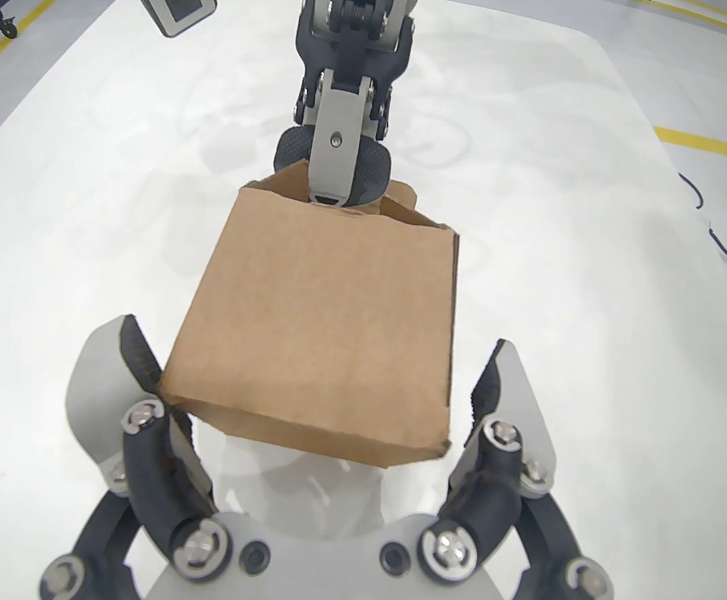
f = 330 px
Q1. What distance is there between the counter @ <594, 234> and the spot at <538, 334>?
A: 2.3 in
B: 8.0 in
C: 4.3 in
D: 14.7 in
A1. C: 4.3 in

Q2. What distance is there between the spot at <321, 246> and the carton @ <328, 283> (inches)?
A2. 0.6 in.

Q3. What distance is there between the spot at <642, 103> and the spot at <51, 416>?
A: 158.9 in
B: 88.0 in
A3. B: 88.0 in

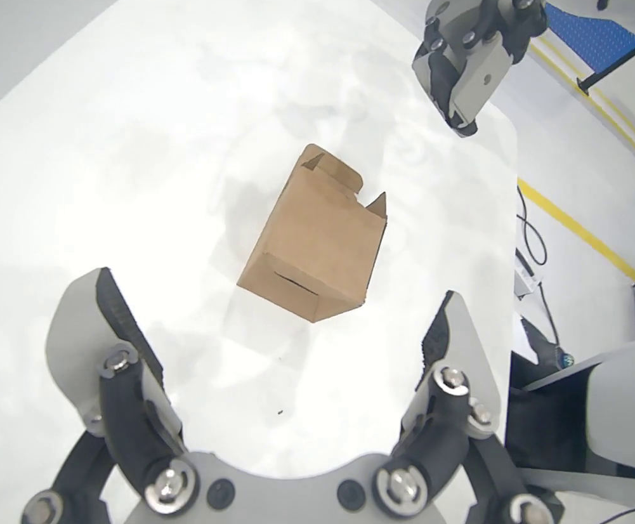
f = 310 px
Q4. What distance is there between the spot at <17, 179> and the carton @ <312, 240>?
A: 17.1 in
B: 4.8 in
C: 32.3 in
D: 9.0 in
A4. D: 9.0 in

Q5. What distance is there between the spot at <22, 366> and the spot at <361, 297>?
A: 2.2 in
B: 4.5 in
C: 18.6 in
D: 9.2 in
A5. D: 9.2 in

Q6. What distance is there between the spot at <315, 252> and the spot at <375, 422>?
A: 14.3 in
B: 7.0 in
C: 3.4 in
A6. B: 7.0 in

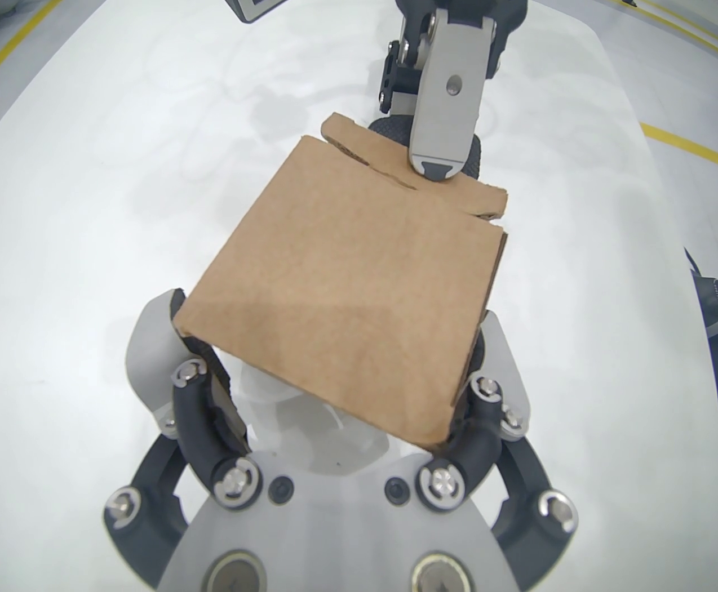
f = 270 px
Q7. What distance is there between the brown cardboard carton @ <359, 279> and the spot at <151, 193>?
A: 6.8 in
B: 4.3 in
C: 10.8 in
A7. A: 6.8 in

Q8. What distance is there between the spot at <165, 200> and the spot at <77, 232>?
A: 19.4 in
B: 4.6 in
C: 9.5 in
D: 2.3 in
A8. D: 2.3 in

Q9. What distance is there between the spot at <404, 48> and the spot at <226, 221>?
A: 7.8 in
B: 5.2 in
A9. B: 5.2 in

